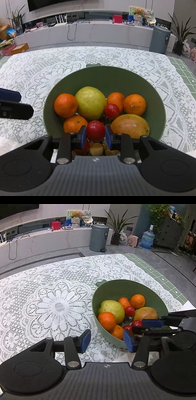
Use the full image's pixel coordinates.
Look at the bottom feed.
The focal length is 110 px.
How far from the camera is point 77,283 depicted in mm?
402

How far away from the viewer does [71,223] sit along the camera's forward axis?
1.426m

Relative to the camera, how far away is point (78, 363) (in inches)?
2.44

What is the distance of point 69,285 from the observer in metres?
0.390

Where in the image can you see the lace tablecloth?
(46, 302)

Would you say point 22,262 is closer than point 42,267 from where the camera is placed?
No

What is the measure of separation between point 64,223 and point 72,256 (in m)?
0.686

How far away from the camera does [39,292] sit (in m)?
0.352

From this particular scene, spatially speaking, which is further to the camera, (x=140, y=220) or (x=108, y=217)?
(x=140, y=220)

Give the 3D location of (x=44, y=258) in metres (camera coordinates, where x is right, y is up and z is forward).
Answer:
(-0.721, 0.578, 1.309)

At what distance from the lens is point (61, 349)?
0.299 ft

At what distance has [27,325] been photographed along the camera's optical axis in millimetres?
263

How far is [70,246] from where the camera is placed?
1537mm

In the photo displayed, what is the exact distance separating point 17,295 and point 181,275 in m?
2.212

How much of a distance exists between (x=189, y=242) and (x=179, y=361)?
540.1 cm

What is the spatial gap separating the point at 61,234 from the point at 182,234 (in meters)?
3.884

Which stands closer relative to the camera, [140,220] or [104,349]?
[104,349]

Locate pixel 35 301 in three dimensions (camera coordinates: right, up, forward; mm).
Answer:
(-202, 2, 324)
